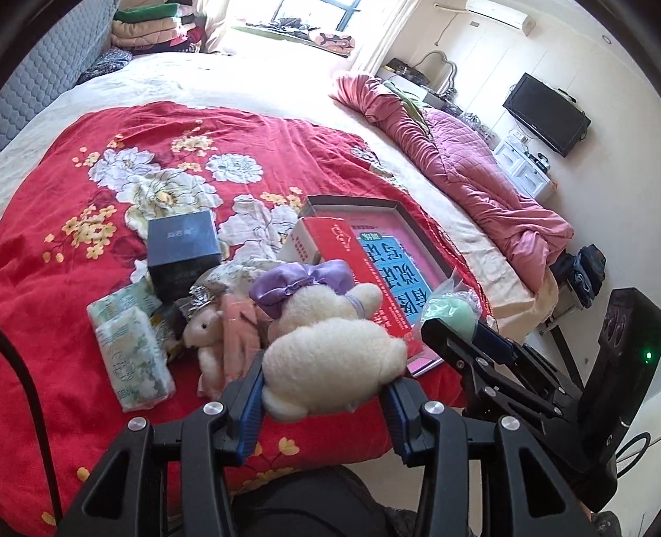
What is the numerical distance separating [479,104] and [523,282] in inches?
95.31

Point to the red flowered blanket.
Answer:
(59, 263)

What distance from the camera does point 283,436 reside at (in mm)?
203

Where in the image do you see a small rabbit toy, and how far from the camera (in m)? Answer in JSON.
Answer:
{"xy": [206, 337], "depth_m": 0.195}

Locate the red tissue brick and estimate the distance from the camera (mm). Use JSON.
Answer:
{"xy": [332, 245], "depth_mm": 269}

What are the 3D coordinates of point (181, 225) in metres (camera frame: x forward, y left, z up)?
(0.242, 0.153, 0.047)

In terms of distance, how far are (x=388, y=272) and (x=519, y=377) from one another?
0.910 feet

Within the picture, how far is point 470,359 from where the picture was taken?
129mm

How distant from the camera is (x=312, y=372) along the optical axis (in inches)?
3.47

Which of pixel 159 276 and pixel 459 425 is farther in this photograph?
pixel 159 276

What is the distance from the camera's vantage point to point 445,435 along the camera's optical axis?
0.058 m

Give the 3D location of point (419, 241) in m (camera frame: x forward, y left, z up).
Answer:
(0.499, -0.174, 0.054)

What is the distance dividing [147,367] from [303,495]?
17.8 cm

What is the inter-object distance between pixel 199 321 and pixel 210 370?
4.2 centimetres

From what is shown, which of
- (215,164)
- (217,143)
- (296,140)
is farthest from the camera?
(296,140)

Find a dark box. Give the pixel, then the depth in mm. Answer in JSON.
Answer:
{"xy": [182, 250], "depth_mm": 223}

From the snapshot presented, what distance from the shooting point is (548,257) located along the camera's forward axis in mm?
914

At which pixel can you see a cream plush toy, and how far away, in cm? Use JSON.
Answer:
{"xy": [332, 362], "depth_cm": 9.0}

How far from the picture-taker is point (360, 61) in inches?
91.73

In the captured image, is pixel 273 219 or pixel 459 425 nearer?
pixel 459 425

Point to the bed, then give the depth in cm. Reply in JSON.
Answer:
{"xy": [250, 94], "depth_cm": 75.3}

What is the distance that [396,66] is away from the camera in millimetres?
2526

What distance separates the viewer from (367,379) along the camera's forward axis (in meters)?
0.090
